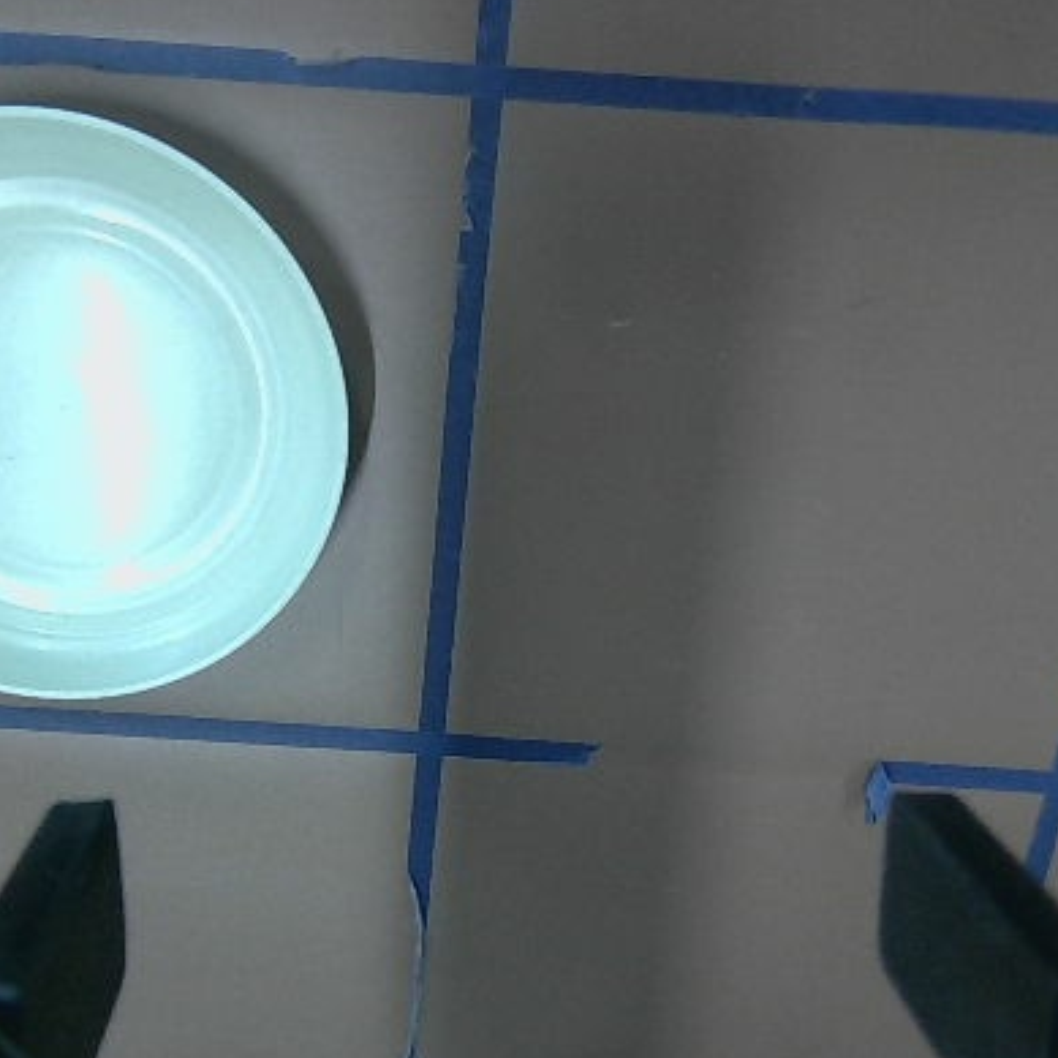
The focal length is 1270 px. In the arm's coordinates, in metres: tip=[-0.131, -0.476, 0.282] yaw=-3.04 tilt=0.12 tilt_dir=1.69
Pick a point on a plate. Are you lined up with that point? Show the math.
Plate: at (44, 428)
Going straight down, the gripper lands at: (456, 364)
Error right in the picture: about -0.139 m
Error up in the picture: about -0.018 m
Picture right, in the arm's axes = (cos(yaw), sin(yaw)) = (cos(-3.04), sin(-3.04)) = (-0.995, -0.101)
Picture up, in the arm's axes = (-sin(yaw), cos(yaw)) = (0.101, -0.995)
Move = error right * picture right + error up * picture up = -0.139 * (-0.995, -0.101) + (-0.018) * (0.101, -0.995) = (0.136, 0.032) m
Target = tip + move = (-0.131, -0.476) + (0.136, 0.032) = (0.005, -0.444) m
Length of the move = sqrt(0.136^2 + 0.032^2) = 0.140 m
Lined up (within 0.02 m)? 0.140 >= 0.02, so no
